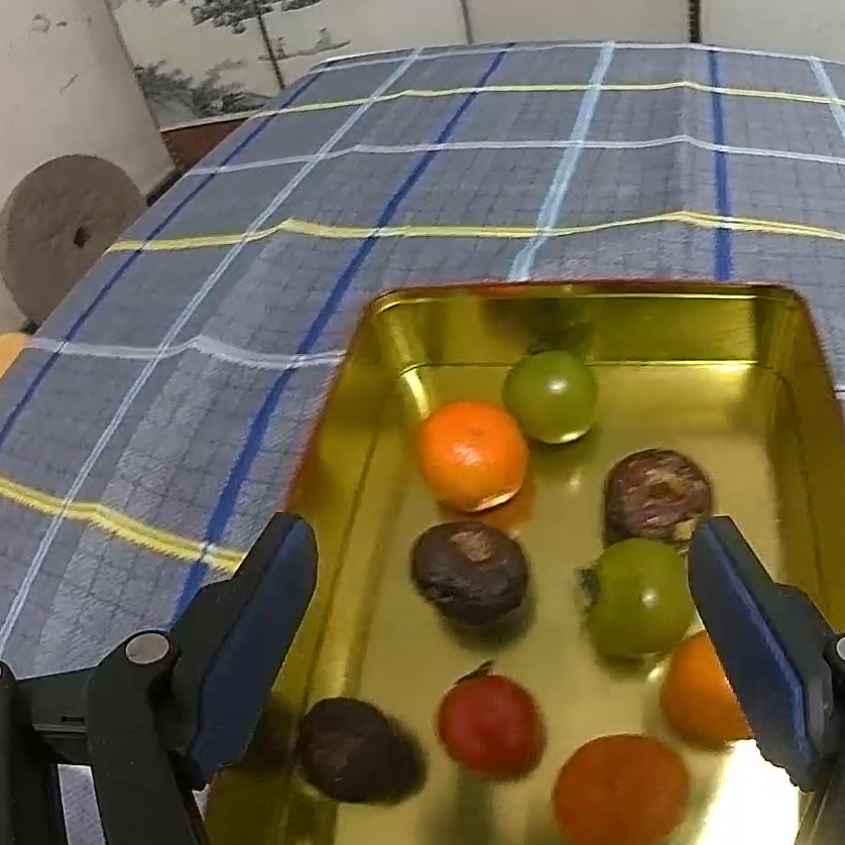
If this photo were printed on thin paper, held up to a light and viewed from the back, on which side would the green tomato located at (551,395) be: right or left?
left
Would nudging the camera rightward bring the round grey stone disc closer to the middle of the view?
no
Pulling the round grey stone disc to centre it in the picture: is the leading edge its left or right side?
right
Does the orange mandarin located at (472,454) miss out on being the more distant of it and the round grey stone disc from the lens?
yes
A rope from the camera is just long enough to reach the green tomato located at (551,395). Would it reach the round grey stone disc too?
no
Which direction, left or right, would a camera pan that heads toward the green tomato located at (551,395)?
right
